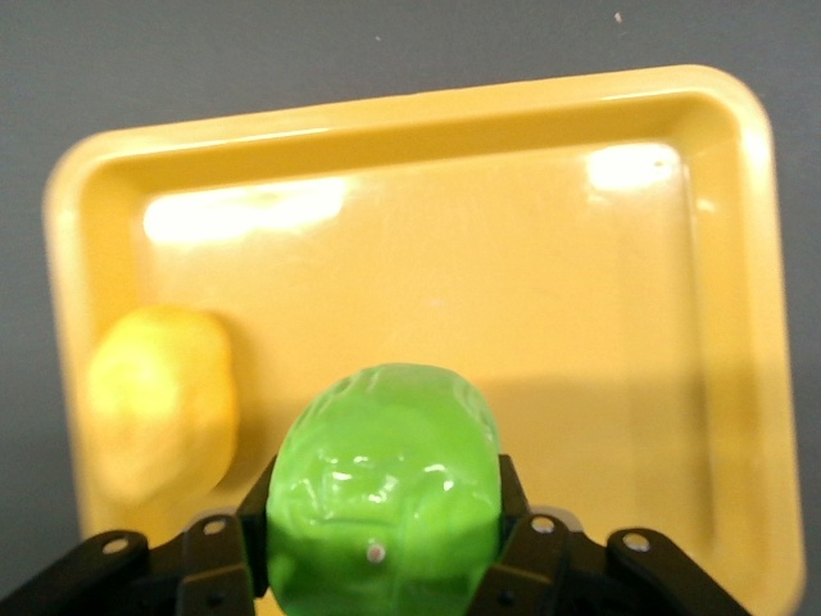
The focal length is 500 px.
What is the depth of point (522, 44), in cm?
24.7
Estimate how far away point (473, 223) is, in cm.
24.8
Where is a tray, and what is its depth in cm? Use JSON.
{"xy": [512, 257], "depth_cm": 24.8}
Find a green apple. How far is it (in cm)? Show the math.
Position in the image: (382, 494)
Edges: (270, 489), (500, 489)
Apparent size = 500 - 270 = 230 px
Actual size: about 6.0 cm
Distance = focal length * actual size / apparent size = 500 * 6.0 / 230 = 13.0 cm
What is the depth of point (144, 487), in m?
0.197
